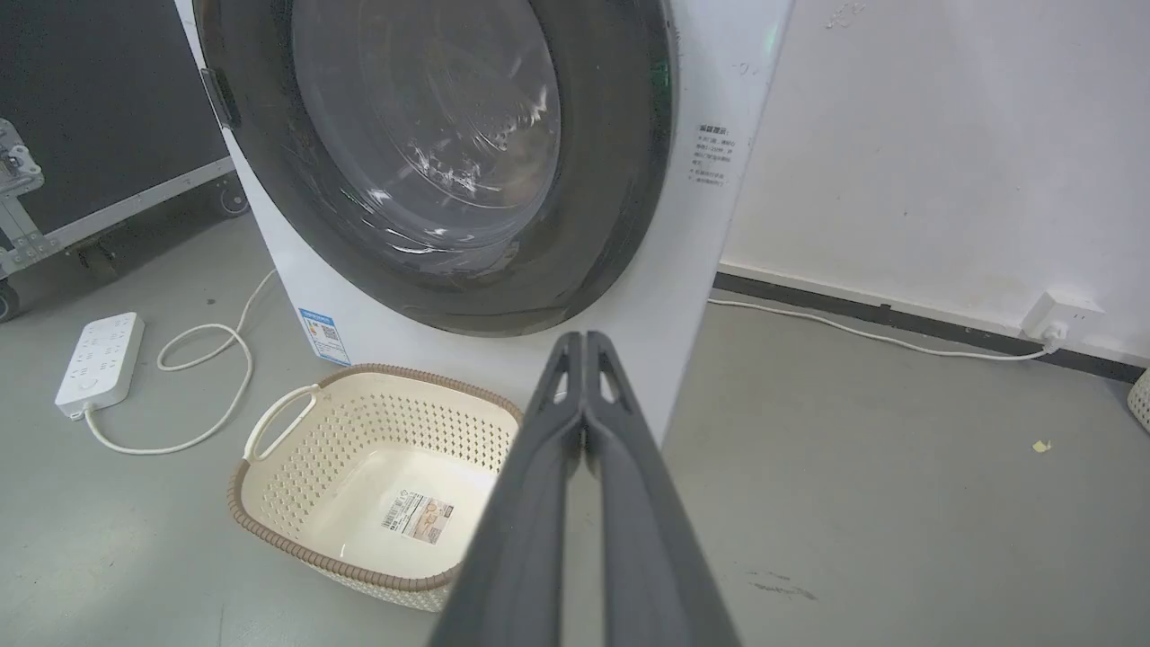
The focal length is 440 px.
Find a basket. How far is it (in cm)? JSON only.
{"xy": [361, 492], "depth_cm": 61.0}
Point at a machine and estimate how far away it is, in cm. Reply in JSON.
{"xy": [489, 146], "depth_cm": 45.9}
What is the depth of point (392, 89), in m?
0.459
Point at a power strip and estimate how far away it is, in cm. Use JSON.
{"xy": [97, 378], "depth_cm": 71.8}
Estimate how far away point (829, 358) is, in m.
0.868
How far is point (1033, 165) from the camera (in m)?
0.698
